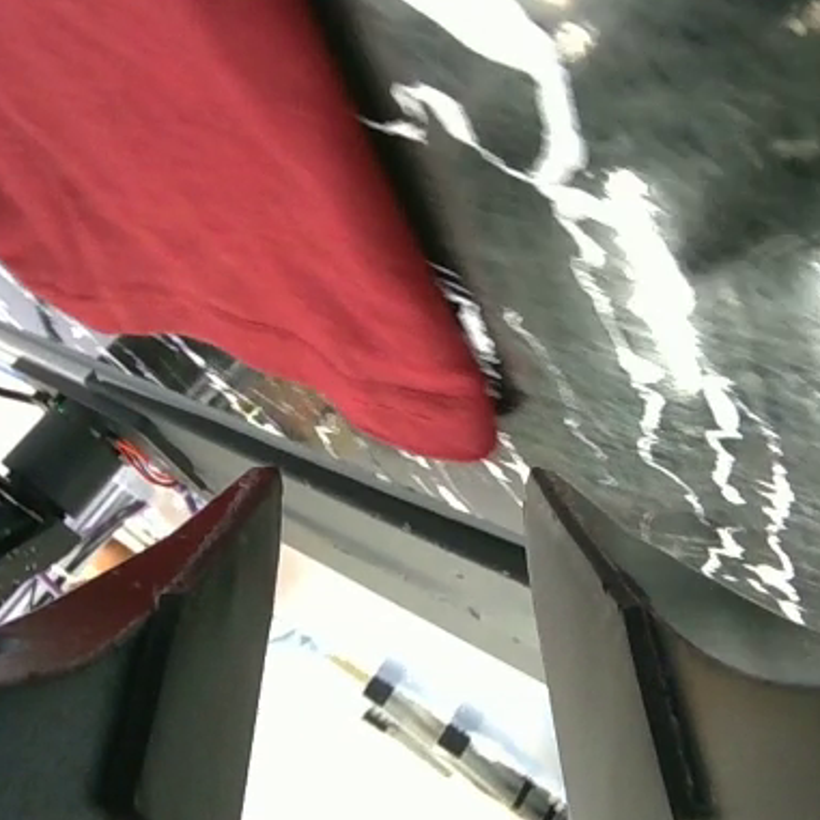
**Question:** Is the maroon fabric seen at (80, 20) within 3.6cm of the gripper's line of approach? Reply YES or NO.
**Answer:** NO

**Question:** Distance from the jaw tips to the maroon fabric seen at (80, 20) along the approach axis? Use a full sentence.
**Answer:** The axial distance from the jaws to the maroon fabric seen at (80, 20) is 7.5cm.

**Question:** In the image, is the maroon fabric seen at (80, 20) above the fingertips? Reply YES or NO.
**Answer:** YES.

